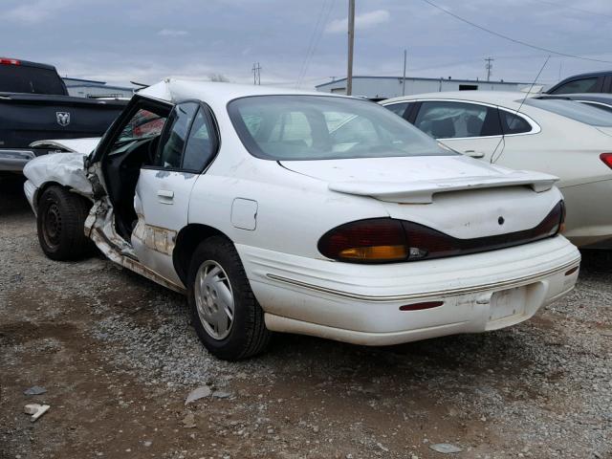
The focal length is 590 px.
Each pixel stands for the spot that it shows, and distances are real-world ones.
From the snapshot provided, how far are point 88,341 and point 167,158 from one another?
1242 mm

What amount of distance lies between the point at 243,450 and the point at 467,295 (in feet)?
3.84

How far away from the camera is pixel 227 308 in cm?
313

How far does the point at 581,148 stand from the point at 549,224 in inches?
69.3

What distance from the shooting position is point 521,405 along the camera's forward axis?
285cm

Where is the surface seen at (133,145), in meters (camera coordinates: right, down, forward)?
(-1.37, -0.66, 4.65)

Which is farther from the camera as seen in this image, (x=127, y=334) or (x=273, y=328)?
(x=127, y=334)

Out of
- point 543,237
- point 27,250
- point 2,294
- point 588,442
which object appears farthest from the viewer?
point 27,250

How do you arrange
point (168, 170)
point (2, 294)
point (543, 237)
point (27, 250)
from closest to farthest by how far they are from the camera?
1. point (543, 237)
2. point (168, 170)
3. point (2, 294)
4. point (27, 250)

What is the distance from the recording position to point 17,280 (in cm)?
480

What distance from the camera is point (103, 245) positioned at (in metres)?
4.58

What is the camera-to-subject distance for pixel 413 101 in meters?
5.79

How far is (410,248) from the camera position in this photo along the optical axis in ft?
8.32

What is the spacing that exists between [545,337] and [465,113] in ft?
7.71

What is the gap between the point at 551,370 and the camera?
323cm

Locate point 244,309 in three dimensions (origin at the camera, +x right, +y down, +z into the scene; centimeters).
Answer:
(-31, 41, 298)

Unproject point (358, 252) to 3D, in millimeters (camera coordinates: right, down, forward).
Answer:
(224, 101, 2516)

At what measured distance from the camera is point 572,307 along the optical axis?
4.24m

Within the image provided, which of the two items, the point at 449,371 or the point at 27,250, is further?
the point at 27,250

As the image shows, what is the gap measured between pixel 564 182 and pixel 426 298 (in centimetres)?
256

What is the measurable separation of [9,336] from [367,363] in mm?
2250

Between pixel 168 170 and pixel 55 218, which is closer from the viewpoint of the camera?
pixel 168 170

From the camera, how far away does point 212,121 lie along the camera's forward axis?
3.37m
